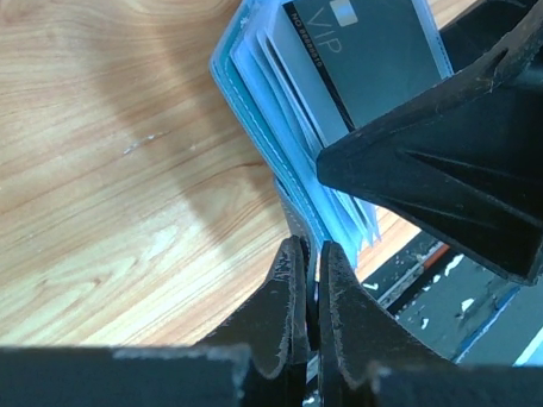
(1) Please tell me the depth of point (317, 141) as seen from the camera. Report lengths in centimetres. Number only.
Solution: 19.2
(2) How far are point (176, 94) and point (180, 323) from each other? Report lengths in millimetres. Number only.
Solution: 92
